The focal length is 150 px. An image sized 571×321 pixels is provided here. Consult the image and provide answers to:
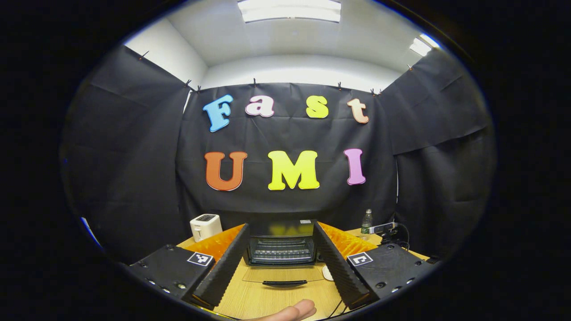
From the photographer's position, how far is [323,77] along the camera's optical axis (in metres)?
1.216

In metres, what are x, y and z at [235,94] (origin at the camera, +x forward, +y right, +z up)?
(1.006, -0.403, 0.651)

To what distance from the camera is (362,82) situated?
1264 millimetres

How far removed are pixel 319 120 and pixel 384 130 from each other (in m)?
0.611

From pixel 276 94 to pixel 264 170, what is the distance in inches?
28.19

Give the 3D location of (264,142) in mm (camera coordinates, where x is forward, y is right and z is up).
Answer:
(958, -134, 159)

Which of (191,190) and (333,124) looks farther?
(333,124)

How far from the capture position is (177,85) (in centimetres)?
74.3

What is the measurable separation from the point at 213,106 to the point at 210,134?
28.9 centimetres

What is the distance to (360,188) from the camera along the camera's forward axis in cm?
90.3

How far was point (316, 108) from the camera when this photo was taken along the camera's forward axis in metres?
1.065

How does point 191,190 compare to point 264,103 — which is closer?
point 191,190

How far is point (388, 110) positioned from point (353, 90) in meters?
0.426

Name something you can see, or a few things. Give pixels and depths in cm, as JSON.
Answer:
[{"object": "white toaster", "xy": [205, 226], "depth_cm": 54.3}]

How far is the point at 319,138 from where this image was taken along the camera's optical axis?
1006mm

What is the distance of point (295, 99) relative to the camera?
1058 millimetres

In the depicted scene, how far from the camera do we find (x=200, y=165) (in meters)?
0.867
